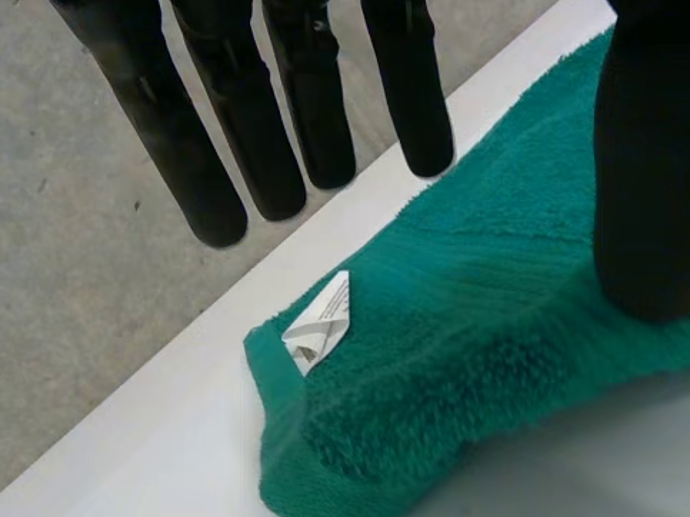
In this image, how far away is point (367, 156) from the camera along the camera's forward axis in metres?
0.542

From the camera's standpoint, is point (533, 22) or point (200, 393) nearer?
point (200, 393)

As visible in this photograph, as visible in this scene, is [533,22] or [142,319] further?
[533,22]

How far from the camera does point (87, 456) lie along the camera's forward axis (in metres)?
0.370

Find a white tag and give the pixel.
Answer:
[316, 329]

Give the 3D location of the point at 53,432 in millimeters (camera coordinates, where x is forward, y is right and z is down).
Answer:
(444, -223, 134)

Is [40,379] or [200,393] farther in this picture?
[40,379]

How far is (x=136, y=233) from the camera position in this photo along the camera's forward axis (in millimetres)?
464

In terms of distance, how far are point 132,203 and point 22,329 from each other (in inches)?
4.85

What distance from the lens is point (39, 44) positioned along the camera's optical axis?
433 millimetres

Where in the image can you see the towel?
(503, 310)

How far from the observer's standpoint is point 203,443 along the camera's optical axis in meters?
0.284

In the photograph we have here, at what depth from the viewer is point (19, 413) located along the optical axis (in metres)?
0.435

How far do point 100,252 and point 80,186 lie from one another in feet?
0.171

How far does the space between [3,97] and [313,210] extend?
24.7cm

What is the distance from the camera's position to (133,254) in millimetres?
464

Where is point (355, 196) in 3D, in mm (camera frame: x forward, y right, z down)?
(476, 9, -52)

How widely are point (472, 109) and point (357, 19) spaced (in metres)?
0.157

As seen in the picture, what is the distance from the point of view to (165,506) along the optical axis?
256mm
